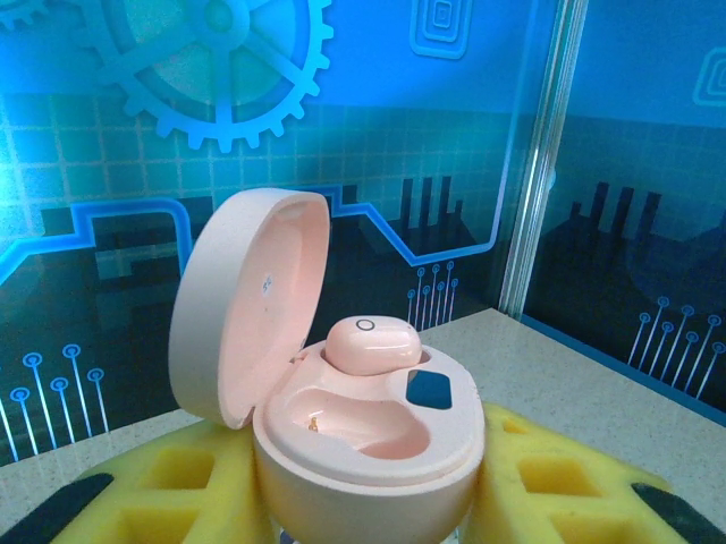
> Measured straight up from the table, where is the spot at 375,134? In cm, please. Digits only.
36.2
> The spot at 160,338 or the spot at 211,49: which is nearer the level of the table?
spot at 160,338
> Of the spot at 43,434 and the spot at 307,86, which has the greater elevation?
spot at 307,86
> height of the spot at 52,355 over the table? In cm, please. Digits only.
12.1
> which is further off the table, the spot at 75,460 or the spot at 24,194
spot at 24,194
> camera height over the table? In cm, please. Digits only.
41.7
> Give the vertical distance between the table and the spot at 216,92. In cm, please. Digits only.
40.9
